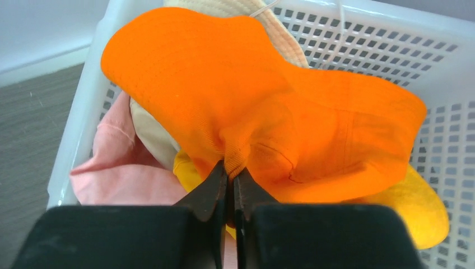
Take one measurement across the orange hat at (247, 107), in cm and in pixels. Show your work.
Real size: about 24.0 cm
Endpoints: (108, 42), (402, 179)
Size in the image = sqrt((402 - 108)^2 + (179 - 42)^2) = 324 px
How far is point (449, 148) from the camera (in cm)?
22.6
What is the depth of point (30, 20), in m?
0.25
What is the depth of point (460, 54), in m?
0.21
